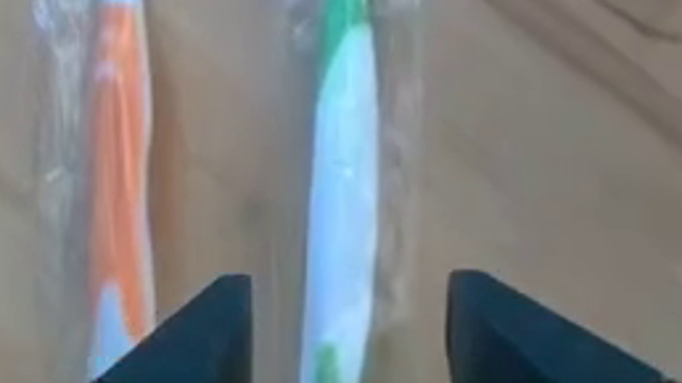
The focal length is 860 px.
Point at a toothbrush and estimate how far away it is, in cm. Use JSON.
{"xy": [350, 112], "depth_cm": 14.1}
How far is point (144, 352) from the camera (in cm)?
8.0
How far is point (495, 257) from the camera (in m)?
0.142
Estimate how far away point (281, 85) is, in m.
0.149
